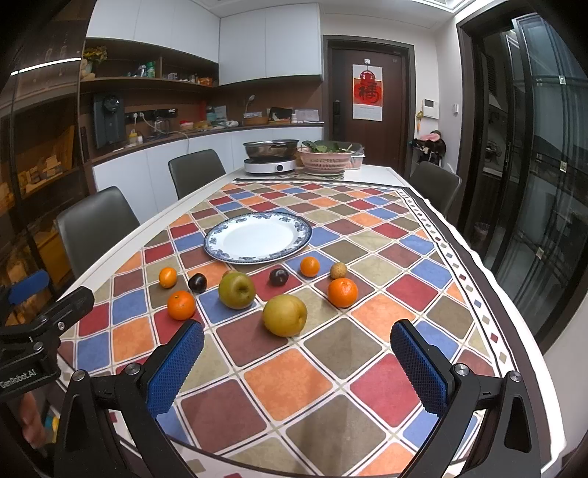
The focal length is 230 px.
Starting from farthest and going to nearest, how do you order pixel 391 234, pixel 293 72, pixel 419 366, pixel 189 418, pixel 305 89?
pixel 305 89 > pixel 293 72 > pixel 391 234 > pixel 189 418 > pixel 419 366

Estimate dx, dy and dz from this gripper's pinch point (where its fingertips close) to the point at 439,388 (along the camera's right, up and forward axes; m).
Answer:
(0.048, -0.010, -0.073)

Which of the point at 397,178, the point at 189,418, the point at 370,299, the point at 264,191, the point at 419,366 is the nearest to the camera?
the point at 419,366

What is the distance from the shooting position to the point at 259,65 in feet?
5.051

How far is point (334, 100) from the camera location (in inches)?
79.53

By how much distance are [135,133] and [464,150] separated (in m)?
2.558

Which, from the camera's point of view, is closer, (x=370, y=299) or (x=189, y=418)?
(x=189, y=418)

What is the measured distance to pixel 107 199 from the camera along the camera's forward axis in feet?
2.265

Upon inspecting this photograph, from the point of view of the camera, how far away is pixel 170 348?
0.255ft

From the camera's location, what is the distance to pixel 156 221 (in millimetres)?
565

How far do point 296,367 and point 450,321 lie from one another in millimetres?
216

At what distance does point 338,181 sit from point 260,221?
456 mm

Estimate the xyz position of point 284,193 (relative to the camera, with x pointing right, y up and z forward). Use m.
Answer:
(-0.040, 0.195, 0.717)

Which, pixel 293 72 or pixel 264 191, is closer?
pixel 264 191

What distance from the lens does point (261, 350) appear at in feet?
0.764

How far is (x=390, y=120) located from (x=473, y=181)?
1132 millimetres

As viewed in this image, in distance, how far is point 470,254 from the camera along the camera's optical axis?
0.384 meters

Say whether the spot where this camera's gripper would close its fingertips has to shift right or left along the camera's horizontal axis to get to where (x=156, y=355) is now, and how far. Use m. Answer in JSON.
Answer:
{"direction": "left", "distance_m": 0.058}

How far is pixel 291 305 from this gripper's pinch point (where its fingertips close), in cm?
10.9

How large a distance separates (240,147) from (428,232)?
2009 millimetres

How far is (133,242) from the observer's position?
46.1cm

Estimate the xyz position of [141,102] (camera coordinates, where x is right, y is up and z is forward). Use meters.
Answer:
(-1.193, 1.155, 1.128)

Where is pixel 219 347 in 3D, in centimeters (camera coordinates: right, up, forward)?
(-8.9, -10.8, 23.4)

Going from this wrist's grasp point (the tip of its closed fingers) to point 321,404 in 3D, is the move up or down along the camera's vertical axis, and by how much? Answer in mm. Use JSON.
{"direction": "down", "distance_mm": 104}

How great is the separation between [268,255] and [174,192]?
4.085 feet

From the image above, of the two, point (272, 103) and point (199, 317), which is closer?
point (199, 317)

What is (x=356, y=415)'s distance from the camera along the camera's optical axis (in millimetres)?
165
